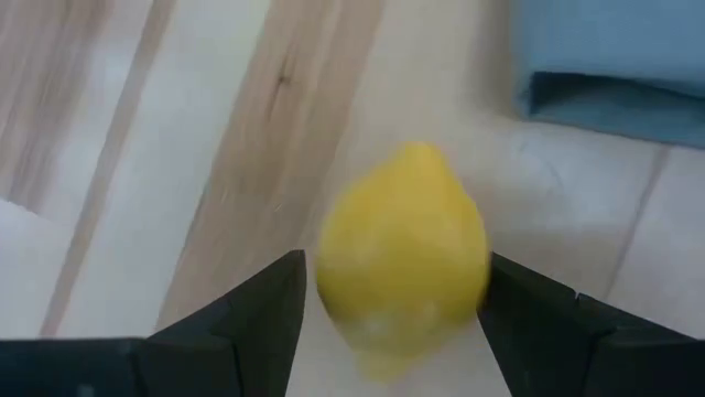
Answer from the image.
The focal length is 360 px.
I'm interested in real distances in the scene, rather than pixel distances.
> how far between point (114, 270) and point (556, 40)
15.8 centimeters.
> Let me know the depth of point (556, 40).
8.2 centimeters.
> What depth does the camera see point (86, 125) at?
13.3 centimeters.
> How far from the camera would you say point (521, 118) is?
11.0 centimeters.
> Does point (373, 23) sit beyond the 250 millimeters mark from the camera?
No.
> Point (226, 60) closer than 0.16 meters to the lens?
Yes.
